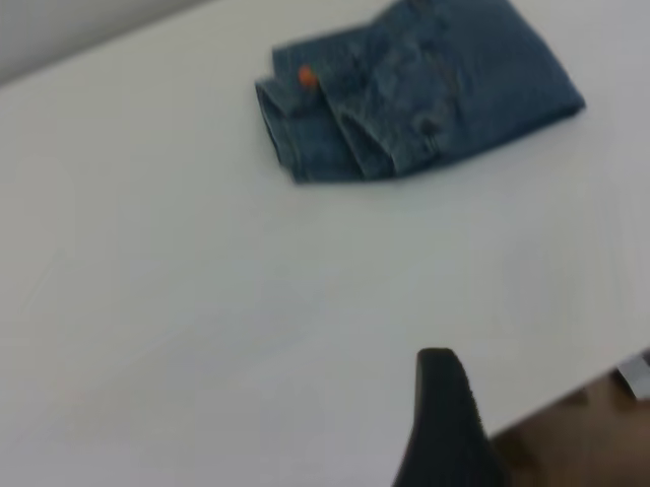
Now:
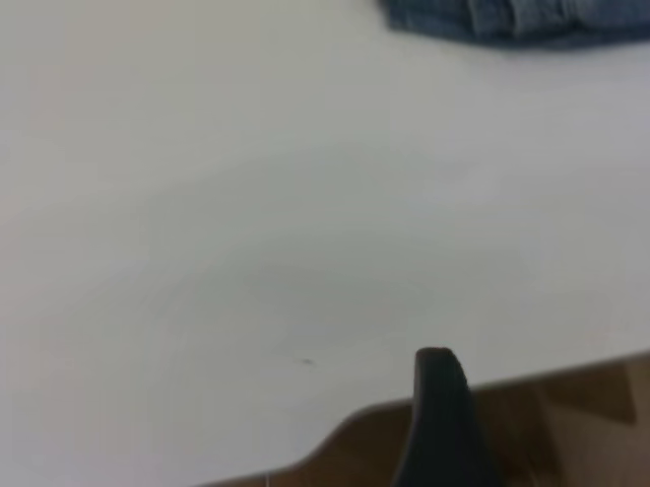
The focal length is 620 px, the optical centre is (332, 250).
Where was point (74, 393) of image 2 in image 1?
out of view
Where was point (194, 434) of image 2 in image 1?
out of view
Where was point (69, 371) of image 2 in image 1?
out of view
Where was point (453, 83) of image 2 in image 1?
[361, 224]
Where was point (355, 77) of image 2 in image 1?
[280, 236]
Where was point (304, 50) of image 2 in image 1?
[229, 221]
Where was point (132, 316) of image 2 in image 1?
out of view
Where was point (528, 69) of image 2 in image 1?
[416, 200]
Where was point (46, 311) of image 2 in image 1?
out of view
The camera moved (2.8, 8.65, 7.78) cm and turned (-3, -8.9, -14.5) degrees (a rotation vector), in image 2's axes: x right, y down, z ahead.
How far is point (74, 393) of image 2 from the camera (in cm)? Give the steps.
In image 1: out of view, so can't triangulate
Depth ≈ 36.9 cm
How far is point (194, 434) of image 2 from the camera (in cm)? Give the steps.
In image 1: out of view, so can't triangulate
Depth ≈ 35.0 cm
